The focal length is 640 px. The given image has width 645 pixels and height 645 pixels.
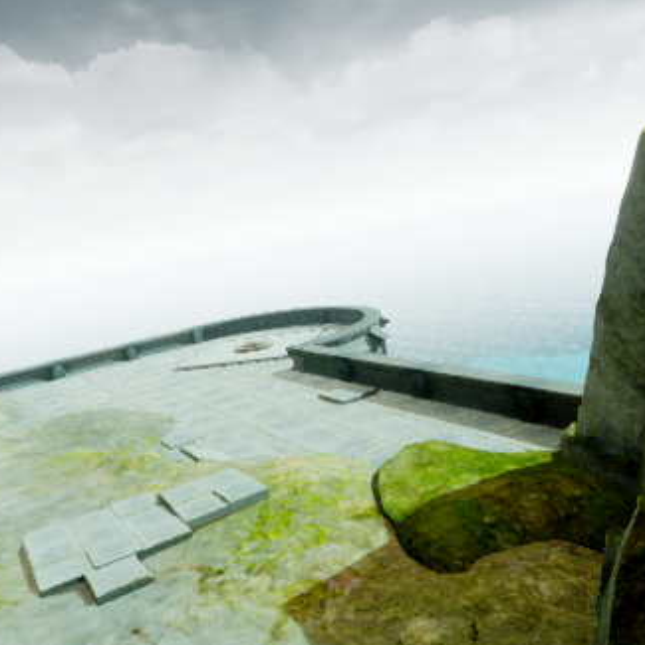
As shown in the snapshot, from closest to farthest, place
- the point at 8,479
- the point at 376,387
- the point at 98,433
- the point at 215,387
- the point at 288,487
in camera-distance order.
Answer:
the point at 288,487 < the point at 8,479 < the point at 98,433 < the point at 376,387 < the point at 215,387

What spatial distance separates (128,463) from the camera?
14897 mm

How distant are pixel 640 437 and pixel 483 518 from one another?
2630 mm

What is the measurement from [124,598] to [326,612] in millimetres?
3066

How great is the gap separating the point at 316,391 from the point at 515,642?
1385 cm

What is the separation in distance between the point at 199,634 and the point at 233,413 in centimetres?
1181

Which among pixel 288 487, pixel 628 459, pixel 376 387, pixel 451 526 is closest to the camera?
pixel 451 526

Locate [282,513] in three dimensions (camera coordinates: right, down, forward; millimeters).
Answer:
(-710, 3196, 11012)

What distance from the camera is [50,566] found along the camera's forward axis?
10121mm

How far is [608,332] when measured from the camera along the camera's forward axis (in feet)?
33.8

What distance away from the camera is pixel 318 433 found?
54.7 ft

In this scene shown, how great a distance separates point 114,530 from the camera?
11.1 meters

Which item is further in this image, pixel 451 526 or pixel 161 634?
pixel 451 526

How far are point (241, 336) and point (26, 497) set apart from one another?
21214 mm

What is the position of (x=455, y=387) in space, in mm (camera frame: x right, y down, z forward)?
(3456, 1674, 17175)

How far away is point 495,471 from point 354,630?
13.4 feet

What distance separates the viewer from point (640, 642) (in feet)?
16.4

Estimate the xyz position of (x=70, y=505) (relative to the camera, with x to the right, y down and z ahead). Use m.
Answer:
(-5.14, 3.66, 12.89)

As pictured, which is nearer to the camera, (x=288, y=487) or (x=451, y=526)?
(x=451, y=526)

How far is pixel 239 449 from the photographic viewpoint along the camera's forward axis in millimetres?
16097

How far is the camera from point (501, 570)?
8445 millimetres

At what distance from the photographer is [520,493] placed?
9.89m
